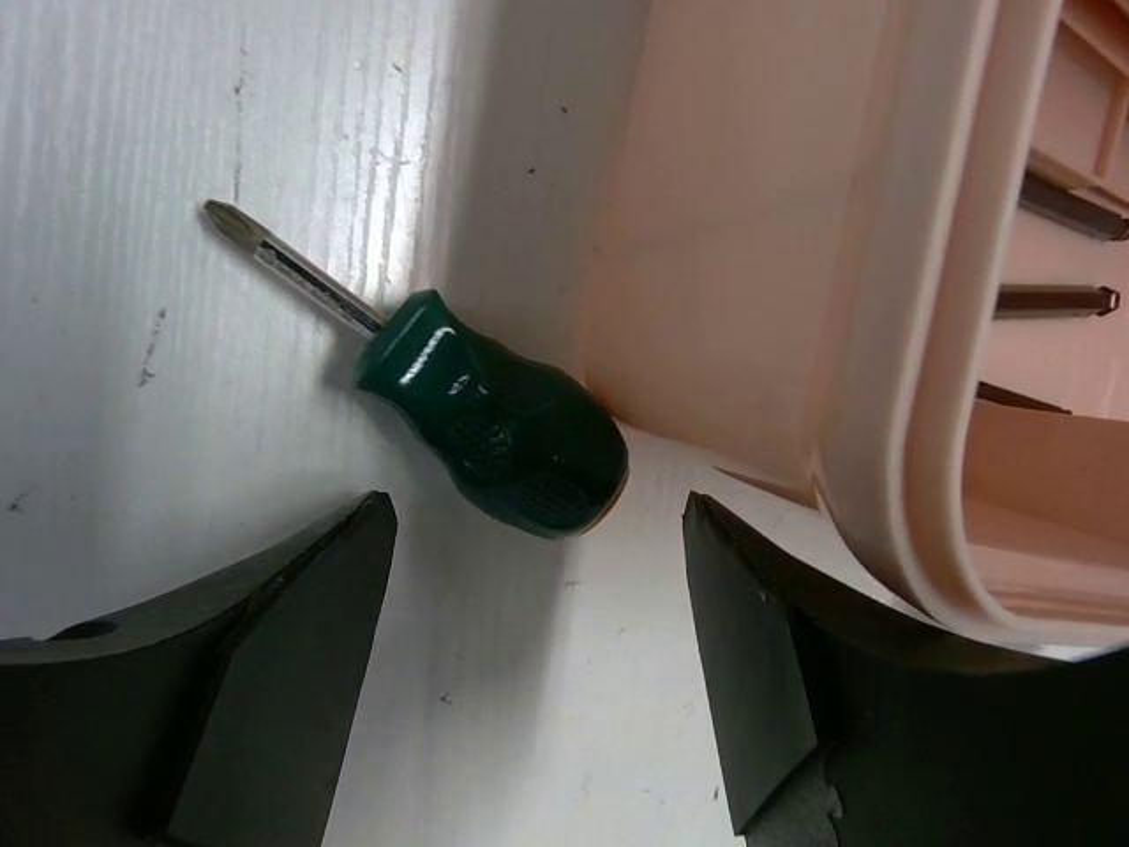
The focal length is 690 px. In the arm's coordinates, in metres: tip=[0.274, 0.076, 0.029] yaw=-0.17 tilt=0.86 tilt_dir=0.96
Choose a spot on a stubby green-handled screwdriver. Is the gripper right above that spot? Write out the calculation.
Stubby green-handled screwdriver: pixel (531, 450)
Spot straight below the gripper: (535, 510)
Gap right in the image ≈ -0.005 m
Gap up in the image ≈ 0.015 m
Image right, in the arm's axes = (cos(yaw), sin(yaw)) = (cos(-0.17), sin(-0.17)) = (0.986, -0.169)
Image up, in the arm's axes = (-sin(yaw), cos(yaw)) = (0.169, 0.986)
Move = gap right × image right + gap up × image up = -0.005 × (0.986, -0.169) + 0.015 × (0.169, 0.986) = (-0.002, 0.016) m
New position = tip + move = (0.274, 0.076) + (-0.002, 0.016) = (0.272, 0.092) m
Distance to move = √((-0.002)² + 0.016²) = 0.016 m
Lined up (within 0.02 m)? 0.016 < 0.02, so yes
